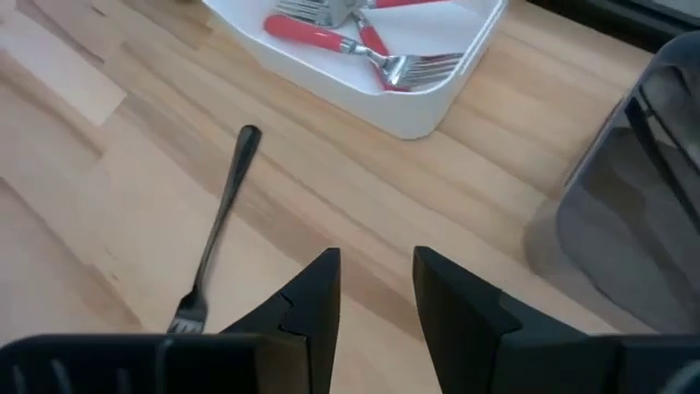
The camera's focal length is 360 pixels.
Starting at the middle of the photo, does the path to the dark fork at (219, 223) head towards or away from the left border? -> Towards.
If the arm reached for the image centre instead of the dark fork at (219, 223), which way would it need to shift to reach the dark fork at (219, 223), left or right? -> Left.
